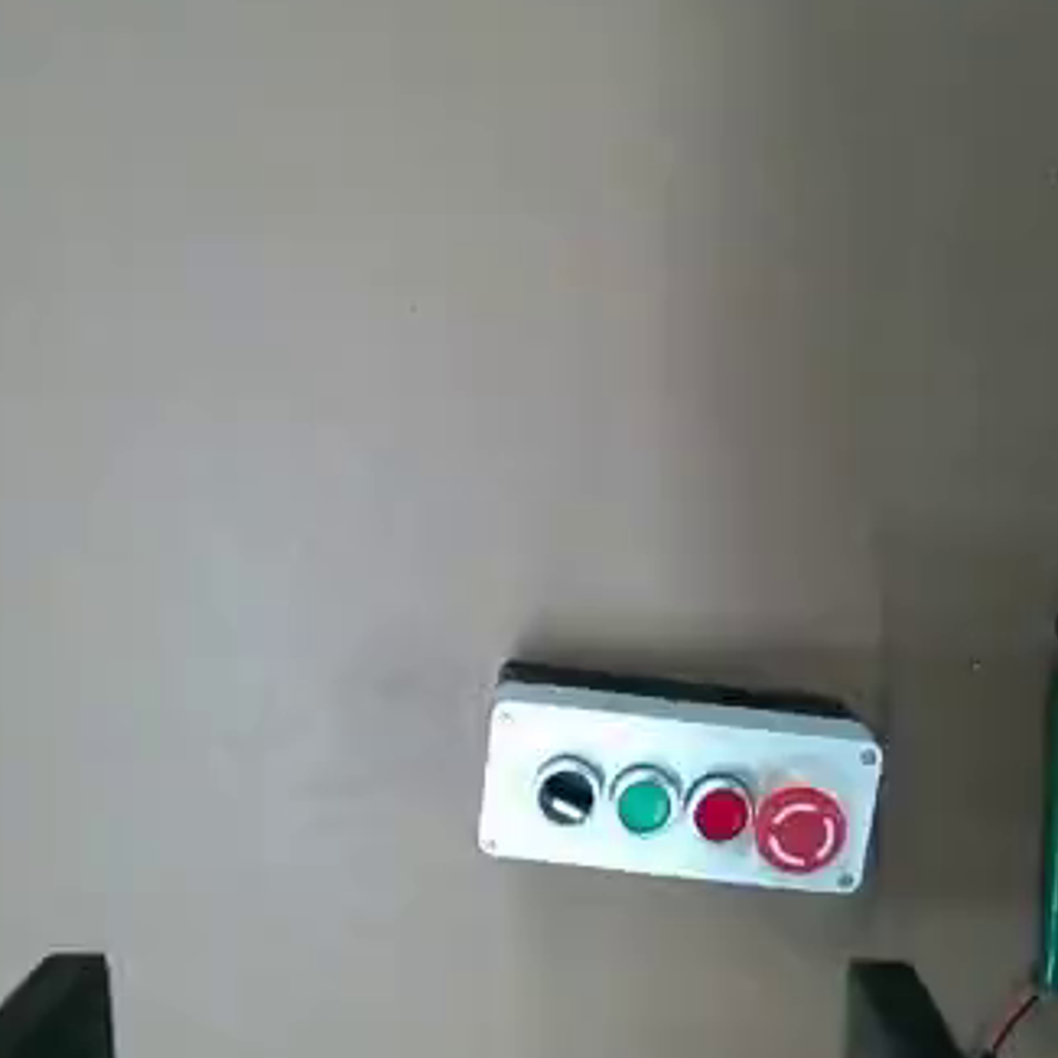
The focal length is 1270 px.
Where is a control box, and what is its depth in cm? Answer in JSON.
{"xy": [682, 779], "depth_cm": 54.5}
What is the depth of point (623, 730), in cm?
54.5
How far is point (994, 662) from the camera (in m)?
0.61
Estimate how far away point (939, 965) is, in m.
0.64
